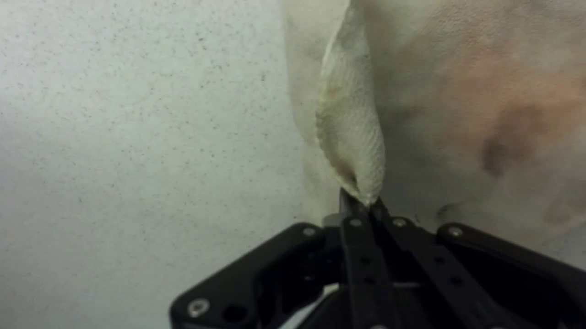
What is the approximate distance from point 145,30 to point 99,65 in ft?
0.164

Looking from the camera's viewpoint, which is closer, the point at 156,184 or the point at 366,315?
the point at 366,315

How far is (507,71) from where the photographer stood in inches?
5.76

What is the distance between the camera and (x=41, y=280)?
379 millimetres

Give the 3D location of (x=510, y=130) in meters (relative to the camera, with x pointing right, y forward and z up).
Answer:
(0.099, 0.154, 0.016)

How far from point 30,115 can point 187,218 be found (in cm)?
15.7

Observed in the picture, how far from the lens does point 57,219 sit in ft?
1.086

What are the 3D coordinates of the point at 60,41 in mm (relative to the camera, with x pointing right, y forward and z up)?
(-174, 249, 92)

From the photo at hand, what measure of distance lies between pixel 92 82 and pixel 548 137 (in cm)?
29.5

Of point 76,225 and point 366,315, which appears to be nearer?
point 366,315

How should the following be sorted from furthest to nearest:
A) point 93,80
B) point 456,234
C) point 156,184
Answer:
1. point 156,184
2. point 93,80
3. point 456,234

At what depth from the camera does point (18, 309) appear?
41.3cm

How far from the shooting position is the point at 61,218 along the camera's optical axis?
32.9 cm

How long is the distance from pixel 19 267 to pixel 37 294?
0.129 feet

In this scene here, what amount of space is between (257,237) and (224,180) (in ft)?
0.189

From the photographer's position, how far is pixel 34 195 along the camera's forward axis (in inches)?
12.75

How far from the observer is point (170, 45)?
0.233m

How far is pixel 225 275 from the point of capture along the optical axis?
98mm

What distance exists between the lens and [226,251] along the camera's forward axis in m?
0.300

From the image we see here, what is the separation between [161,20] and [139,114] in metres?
0.074

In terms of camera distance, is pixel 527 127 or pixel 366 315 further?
pixel 527 127

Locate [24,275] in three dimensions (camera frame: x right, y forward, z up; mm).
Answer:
(-306, 382, -126)

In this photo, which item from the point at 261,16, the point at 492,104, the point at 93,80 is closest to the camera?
the point at 492,104
